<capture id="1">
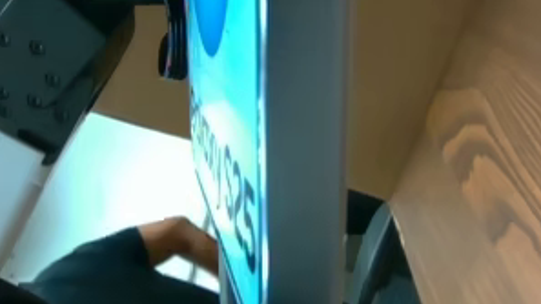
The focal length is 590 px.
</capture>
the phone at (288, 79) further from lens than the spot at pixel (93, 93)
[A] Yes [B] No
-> [B] No
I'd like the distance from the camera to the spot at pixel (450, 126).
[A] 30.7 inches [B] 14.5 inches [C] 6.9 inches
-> [A] 30.7 inches
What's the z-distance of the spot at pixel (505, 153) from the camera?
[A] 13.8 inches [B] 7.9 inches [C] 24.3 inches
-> [C] 24.3 inches
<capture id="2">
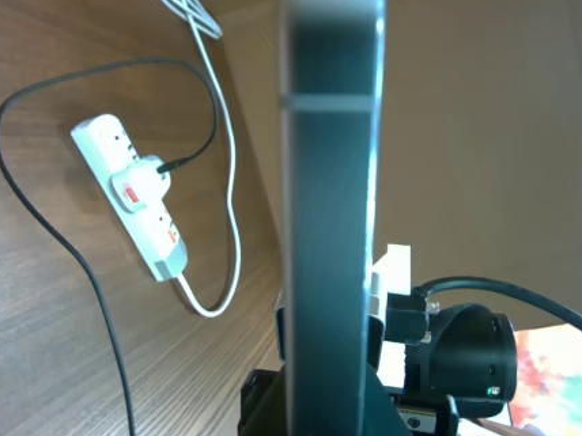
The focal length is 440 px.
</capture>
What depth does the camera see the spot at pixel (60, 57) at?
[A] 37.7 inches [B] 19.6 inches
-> [B] 19.6 inches
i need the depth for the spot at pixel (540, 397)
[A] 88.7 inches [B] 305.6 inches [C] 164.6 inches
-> [A] 88.7 inches
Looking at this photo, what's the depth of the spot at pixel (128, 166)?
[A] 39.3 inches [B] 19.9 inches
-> [B] 19.9 inches
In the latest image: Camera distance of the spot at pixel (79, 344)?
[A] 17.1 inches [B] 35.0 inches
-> [A] 17.1 inches
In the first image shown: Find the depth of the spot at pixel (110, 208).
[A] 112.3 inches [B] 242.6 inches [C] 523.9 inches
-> [A] 112.3 inches
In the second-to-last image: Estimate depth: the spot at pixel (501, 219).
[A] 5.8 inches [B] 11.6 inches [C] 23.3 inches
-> [C] 23.3 inches
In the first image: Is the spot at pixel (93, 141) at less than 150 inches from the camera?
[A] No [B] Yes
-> [B] Yes
